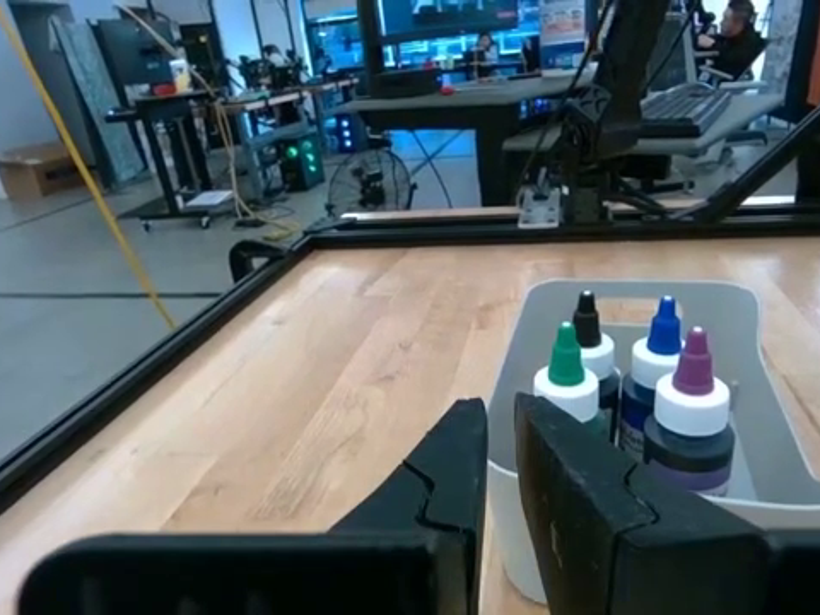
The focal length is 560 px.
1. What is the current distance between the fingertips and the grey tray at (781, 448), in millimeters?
218 mm
